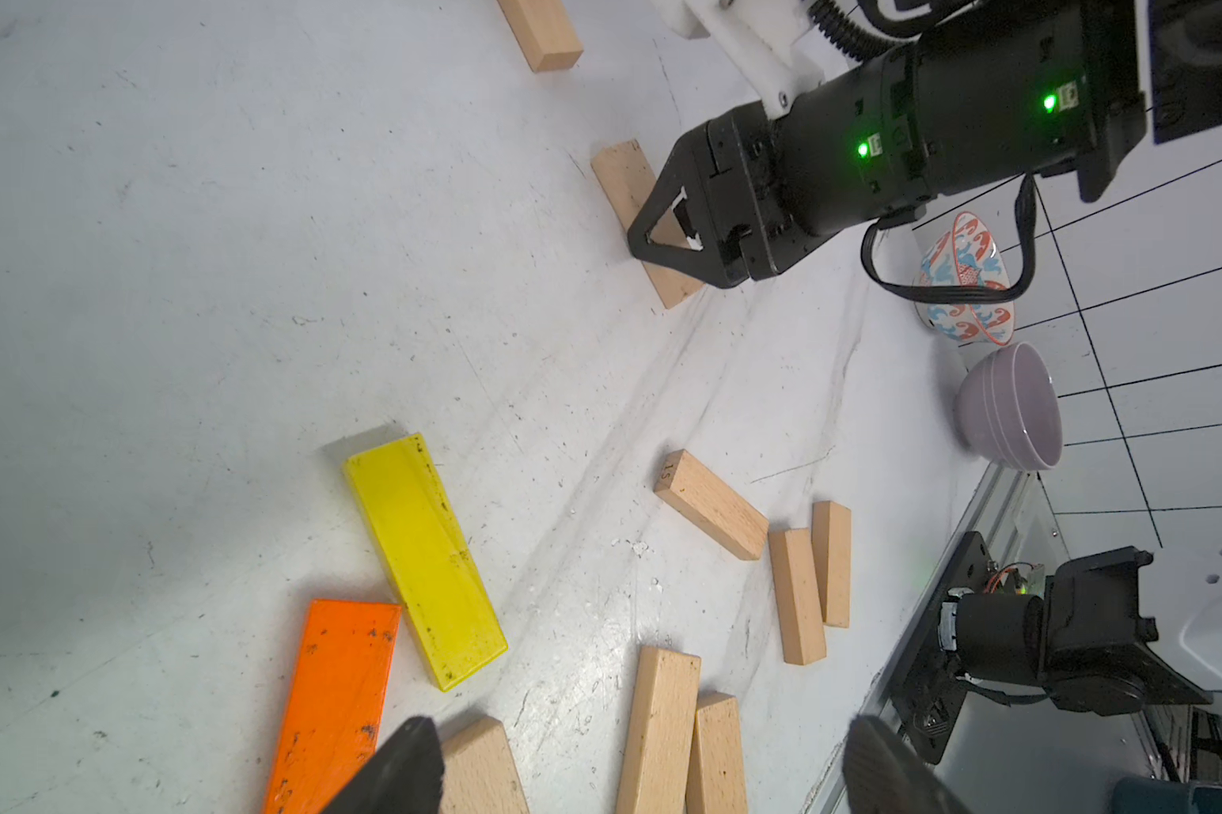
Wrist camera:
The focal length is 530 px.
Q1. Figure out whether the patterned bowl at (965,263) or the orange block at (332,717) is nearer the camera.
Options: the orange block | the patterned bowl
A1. the orange block

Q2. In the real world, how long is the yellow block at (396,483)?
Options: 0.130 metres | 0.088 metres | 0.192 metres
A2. 0.088 metres

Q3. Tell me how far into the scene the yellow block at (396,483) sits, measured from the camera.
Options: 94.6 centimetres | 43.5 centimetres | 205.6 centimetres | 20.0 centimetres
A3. 20.0 centimetres

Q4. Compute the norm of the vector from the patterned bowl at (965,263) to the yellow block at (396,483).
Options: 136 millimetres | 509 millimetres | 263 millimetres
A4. 509 millimetres

